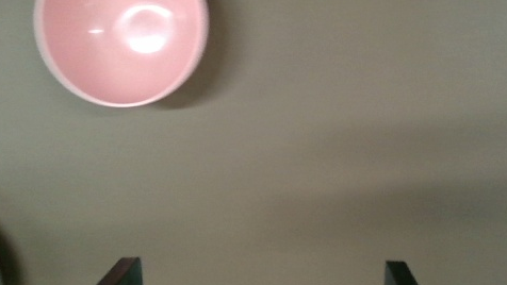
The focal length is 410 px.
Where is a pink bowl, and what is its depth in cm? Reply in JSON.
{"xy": [123, 18], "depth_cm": 37.1}
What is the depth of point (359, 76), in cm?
38.0
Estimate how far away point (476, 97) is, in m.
0.381
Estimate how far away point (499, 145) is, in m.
0.384
